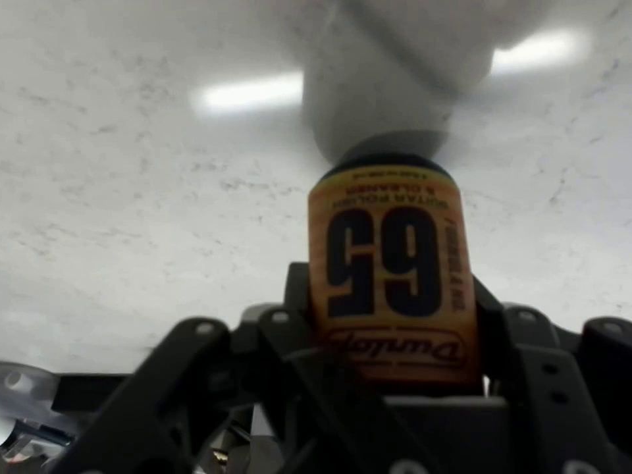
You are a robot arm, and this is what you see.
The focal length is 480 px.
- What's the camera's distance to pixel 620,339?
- roughly 11.8 cm
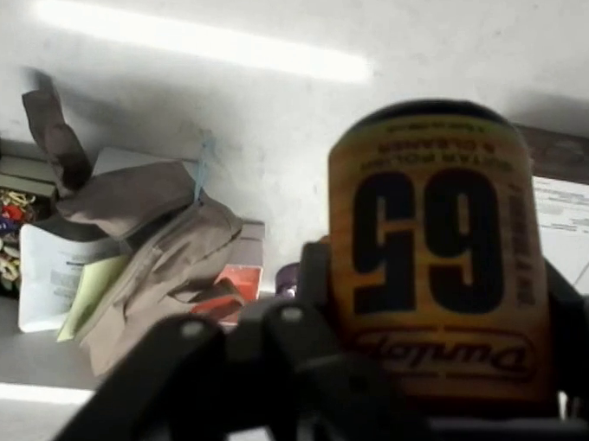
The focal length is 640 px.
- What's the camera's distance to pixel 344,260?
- roughly 13.9 cm
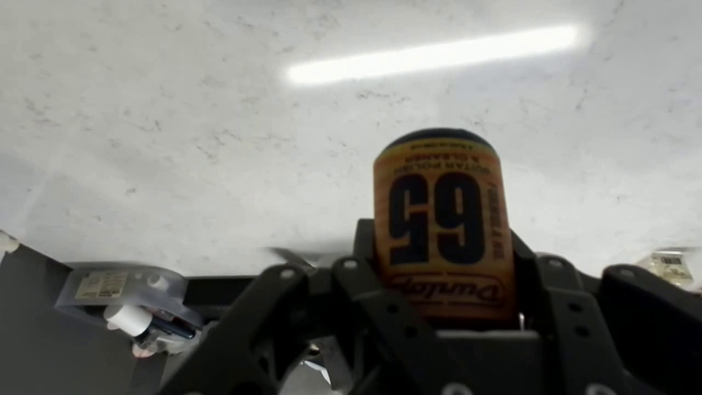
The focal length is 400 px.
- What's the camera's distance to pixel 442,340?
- roughly 9.2 cm
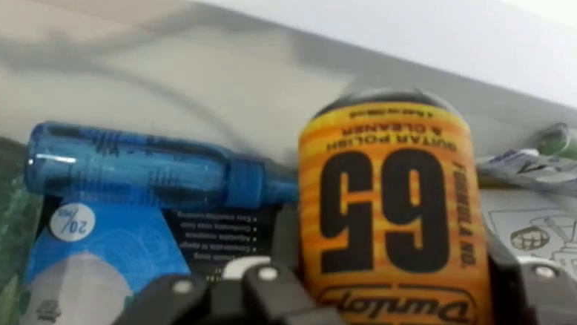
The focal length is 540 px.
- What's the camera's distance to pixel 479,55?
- roughly 23.1 cm
